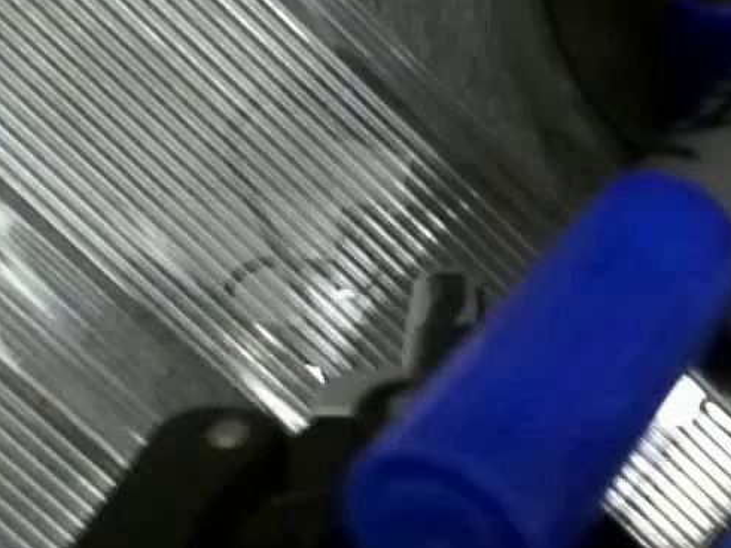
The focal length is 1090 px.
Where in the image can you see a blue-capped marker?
(548, 404)

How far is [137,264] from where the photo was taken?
23.2 cm

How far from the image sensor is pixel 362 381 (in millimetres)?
235

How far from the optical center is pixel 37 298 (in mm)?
234

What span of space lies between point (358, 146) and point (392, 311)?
36 millimetres

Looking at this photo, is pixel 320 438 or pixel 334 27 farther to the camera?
pixel 334 27

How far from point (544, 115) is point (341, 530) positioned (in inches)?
5.39

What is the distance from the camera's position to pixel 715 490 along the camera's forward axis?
0.24 m

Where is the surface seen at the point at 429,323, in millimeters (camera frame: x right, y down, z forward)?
(9, 7, 145)

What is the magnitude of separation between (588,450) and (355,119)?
140mm

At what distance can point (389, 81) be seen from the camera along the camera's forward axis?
0.23m

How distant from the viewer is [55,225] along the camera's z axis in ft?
0.76

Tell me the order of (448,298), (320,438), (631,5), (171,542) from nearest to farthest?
(171,542), (320,438), (448,298), (631,5)

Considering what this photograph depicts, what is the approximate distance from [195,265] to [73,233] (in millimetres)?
25

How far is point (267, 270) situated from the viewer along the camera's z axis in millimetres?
231

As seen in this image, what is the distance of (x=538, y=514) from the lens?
9.3cm

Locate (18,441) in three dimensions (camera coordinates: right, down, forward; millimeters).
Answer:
(-69, 33, 233)

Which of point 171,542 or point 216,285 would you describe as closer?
point 171,542
